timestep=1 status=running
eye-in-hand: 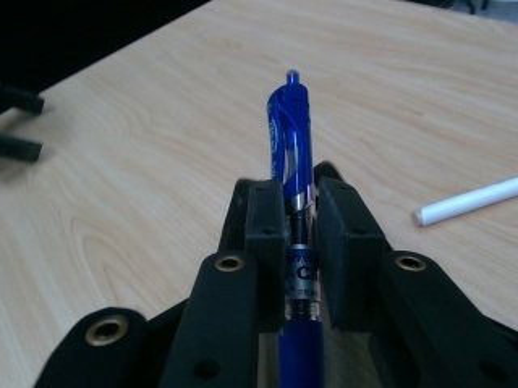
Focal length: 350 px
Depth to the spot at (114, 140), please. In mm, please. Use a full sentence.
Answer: Relative to the camera, the spot at (114, 140) sits at a depth of 373 mm.
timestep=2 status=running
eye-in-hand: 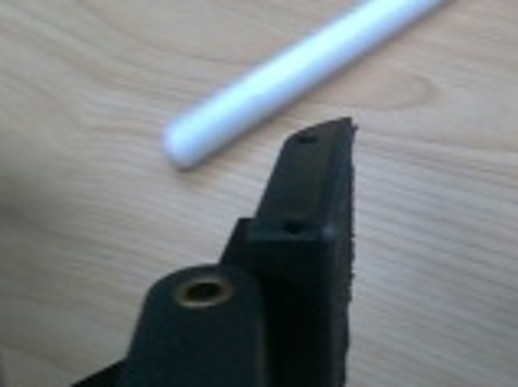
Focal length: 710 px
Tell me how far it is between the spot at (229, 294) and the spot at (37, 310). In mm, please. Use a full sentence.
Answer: The 3D distance between the spot at (229, 294) and the spot at (37, 310) comes to 127 mm.
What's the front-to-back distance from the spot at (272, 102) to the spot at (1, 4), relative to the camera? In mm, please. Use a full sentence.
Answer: How much farther the spot at (1, 4) is than the spot at (272, 102) from the camera: 58 mm.
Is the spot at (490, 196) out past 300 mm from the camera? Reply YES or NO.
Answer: NO
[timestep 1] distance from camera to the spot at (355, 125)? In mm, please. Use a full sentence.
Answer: The camera is separated from the spot at (355, 125) by 322 mm.
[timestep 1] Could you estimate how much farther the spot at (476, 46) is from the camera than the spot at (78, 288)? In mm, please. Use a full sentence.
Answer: Behind the spot at (78, 288), at a greater camera distance, sits the spot at (476, 46), by 106 mm.
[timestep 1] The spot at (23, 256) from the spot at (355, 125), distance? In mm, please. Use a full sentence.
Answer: As the crow flies, the spot at (23, 256) to the spot at (355, 125) is 307 mm.
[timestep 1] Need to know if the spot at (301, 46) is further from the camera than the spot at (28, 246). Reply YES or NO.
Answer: YES
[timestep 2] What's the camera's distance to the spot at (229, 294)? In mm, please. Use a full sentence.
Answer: Relative to the camera, the spot at (229, 294) sits at a depth of 75 mm.
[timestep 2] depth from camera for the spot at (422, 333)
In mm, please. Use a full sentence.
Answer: The depth of the spot at (422, 333) is 161 mm.
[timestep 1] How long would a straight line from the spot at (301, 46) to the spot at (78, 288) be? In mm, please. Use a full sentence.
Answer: The segment joining the spot at (301, 46) and the spot at (78, 288) has a length of 356 mm.
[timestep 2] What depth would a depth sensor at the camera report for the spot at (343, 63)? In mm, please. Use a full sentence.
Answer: The spot at (343, 63) lies at roughly 200 mm from the camera.
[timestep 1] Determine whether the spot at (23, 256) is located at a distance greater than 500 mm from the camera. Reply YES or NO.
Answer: NO
